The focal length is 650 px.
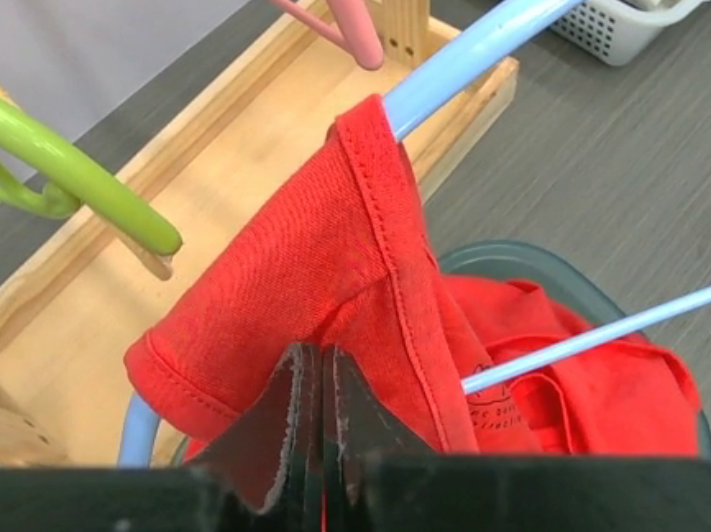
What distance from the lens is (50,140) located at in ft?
0.55

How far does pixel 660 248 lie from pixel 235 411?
1.726 ft

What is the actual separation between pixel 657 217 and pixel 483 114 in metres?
0.18

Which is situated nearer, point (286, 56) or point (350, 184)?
point (350, 184)

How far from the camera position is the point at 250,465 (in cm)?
7.9

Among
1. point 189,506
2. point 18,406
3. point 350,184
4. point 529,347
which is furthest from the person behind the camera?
point 18,406

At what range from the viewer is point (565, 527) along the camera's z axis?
0.03 metres

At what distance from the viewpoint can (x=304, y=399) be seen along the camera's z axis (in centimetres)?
10.6

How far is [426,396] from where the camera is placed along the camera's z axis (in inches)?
5.98

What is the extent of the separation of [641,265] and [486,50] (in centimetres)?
50.4

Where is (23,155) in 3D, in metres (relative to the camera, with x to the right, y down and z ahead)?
(-0.086, -0.029, 0.164)

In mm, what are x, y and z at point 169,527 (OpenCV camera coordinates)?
(-9, 13, 32)

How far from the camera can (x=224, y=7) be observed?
740 millimetres

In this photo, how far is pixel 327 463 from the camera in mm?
82

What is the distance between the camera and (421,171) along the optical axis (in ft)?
1.89

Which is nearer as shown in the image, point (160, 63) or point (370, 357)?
point (370, 357)

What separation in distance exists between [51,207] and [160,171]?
455 mm

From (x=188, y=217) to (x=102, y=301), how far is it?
4.49 inches

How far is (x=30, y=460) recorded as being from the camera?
0.50 metres

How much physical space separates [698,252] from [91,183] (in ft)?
1.80

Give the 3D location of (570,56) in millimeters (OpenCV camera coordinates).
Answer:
(223, -217, 680)

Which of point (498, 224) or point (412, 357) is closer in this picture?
point (412, 357)

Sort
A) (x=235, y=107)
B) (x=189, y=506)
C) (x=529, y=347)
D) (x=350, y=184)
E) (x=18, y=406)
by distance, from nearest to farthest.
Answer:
1. (x=189, y=506)
2. (x=350, y=184)
3. (x=529, y=347)
4. (x=18, y=406)
5. (x=235, y=107)
